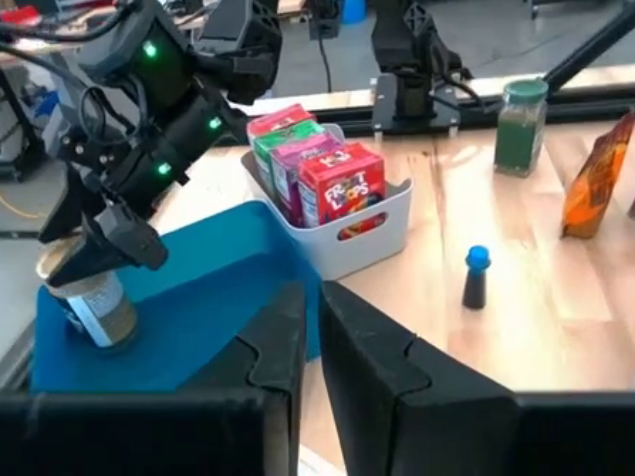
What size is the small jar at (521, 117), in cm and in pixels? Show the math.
Actual size ≈ 11.1 cm
Edges: (514, 174), (527, 80)
Apparent size = √((527 - 514)² + (174 - 80)²) = 95 px
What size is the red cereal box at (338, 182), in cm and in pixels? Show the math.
Actual size ≈ 8.1 cm
Edges: (301, 197), (382, 166)
Apparent size = √((382 - 301)² + (197 - 166)²) = 87 px
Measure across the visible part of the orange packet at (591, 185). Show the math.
Actual size ≈ 11.5 cm
Edges: (573, 236), (614, 126)
Apparent size = √((614 - 573)² + (236 - 126)²) = 117 px
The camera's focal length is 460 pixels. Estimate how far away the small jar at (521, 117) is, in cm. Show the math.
Distance from the camera = focal length × actual size / apparent size = 460 × 11.1 / 95 = 53.7 cm
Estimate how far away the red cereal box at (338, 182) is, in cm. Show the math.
Distance from the camera = focal length × actual size / apparent size = 460 × 8.1 / 87 = 42.8 cm
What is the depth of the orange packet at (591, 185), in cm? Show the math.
Distance from the camera = focal length × actual size / apparent size = 460 × 11.5 / 117 = 45.2 cm
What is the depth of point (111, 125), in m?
0.366
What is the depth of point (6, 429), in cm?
3.5
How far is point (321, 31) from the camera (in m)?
2.056
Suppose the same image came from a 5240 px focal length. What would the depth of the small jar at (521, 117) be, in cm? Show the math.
Distance from the camera = focal length × actual size / apparent size = 5240 × 11.1 / 95 = 612.3 cm
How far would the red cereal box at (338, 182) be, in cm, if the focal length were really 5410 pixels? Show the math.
Distance from the camera = focal length × actual size / apparent size = 5410 × 8.1 / 87 = 503.7 cm
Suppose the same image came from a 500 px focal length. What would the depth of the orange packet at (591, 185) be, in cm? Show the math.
Distance from the camera = focal length × actual size / apparent size = 500 × 11.5 / 117 = 49.1 cm
